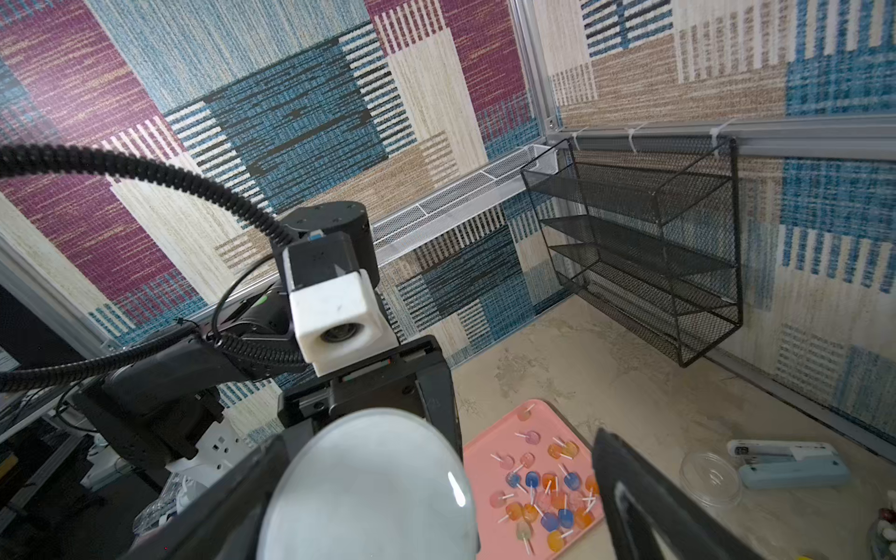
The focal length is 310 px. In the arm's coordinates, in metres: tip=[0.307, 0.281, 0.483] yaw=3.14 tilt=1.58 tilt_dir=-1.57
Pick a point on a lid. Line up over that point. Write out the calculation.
Lid: at (710, 481)
Where the gripper would land: (444, 456)
Error right in the image ≈ 0.185 m
Error up in the image ≈ 0.161 m (as if seen from straight overhead; perspective puts the point's pixel below the landing spot)
Image right, in the arm's axes = (cos(yaw), sin(yaw)) = (cos(3.14), sin(3.14)) = (-1.000, 0.002)
Image up, in the arm's axes = (-sin(yaw), cos(yaw)) = (-0.002, -1.000)
Move = error right * image right + error up * image up = 0.185 * (-1.000, 0.002) + 0.161 * (-0.002, -1.000) = (-0.185, -0.161) m
Goal = tip + move = (0.307, 0.281) + (-0.185, -0.161) = (0.122, 0.120) m
Length of the move = sqrt((-0.185)^2 + (-0.161)^2) = 0.245 m
Lined up to begin with (within 0.02 m)? 0.245 >= 0.02, so no
